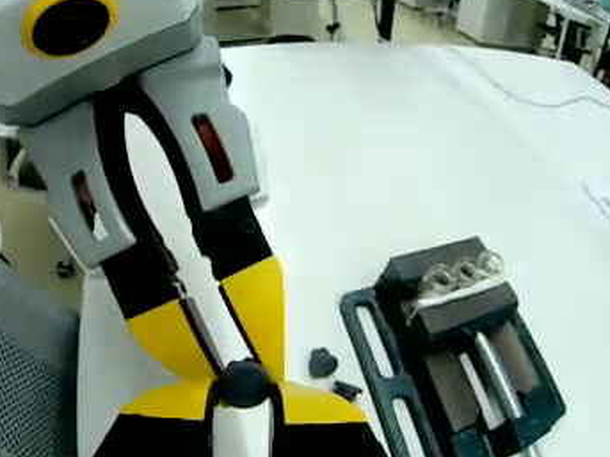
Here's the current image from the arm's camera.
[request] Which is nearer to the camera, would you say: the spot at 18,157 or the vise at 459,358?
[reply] The vise at 459,358
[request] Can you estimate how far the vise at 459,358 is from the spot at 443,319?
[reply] Around 0.031 meters
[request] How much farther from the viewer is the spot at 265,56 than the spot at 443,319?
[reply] Around 0.361 meters
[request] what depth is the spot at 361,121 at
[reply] Around 0.442 meters
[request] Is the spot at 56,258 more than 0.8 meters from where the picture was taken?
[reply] Yes
